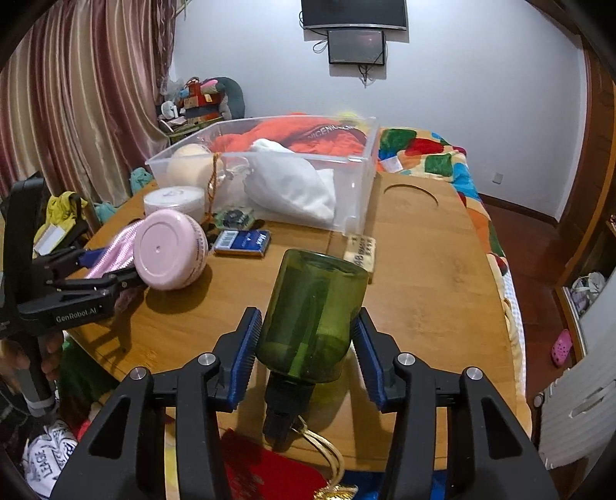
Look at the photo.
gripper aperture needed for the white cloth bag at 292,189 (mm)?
about 83mm
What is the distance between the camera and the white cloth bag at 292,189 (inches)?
about 7.9in
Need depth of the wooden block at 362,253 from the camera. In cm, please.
about 18.4cm
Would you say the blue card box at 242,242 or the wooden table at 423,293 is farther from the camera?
the blue card box
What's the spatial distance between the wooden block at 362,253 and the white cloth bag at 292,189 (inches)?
about 3.2in
